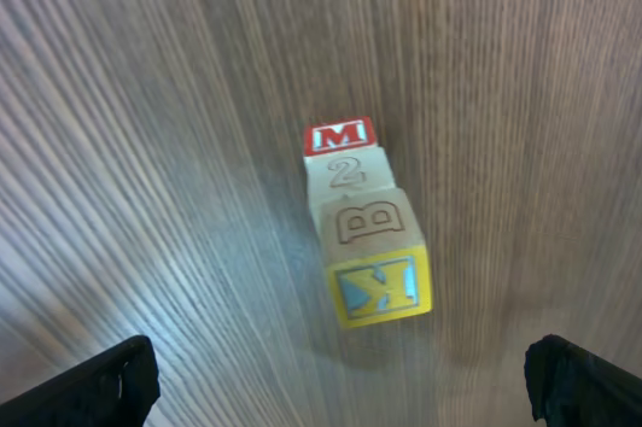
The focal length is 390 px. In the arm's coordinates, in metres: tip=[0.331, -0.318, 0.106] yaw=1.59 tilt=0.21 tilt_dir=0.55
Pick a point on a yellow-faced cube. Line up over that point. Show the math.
Yellow-faced cube: at (373, 241)
Spot straight below the gripper: (337, 285)
Offset right in the picture ≈ 0.011 m
Offset up in the picture ≈ 0.011 m
Picture right, in the arm's axes = (cos(yaw), sin(yaw)) = (cos(1.59), sin(1.59)) = (-0.019, 1.000)
Picture up, in the arm's axes = (-sin(yaw), cos(yaw)) = (-1.000, -0.019)
Move = offset right × picture right + offset up × picture up = 0.011 × (-0.019, 1.000) + 0.011 × (-1.000, -0.019) = (-0.011, 0.011) m
New position = tip + move = (0.331, -0.318) + (-0.011, 0.011) = (0.320, -0.307) m
Distance to move = √((-0.011)² + 0.011²) = 0.016 m
Lined up before the move (within 0.02 m)? 0.016 < 0.02, so yes
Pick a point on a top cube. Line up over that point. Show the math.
Top cube: at (349, 134)
Spot straight below the gripper: (337, 285)
Offset right in the picture ≈ 0.011 m
Offset up in the picture ≈ 0.013 m
Picture right, in the arm's axes = (cos(yaw), sin(yaw)) = (cos(1.59), sin(1.59)) = (-0.019, 1.000)
Picture up, in the arm's axes = (-sin(yaw), cos(yaw)) = (-1.000, -0.019)
Move = offset right × picture right + offset up × picture up = 0.011 × (-0.019, 1.000) + 0.013 × (-1.000, -0.019) = (-0.013, 0.011) m
New position = tip + move = (0.331, -0.318) + (-0.013, 0.011) = (0.318, -0.307) m
Distance to move = √((-0.013)² + 0.011²) = 0.017 m
Lined up before the move (within 0.02 m)? 0.017 < 0.02, so yes
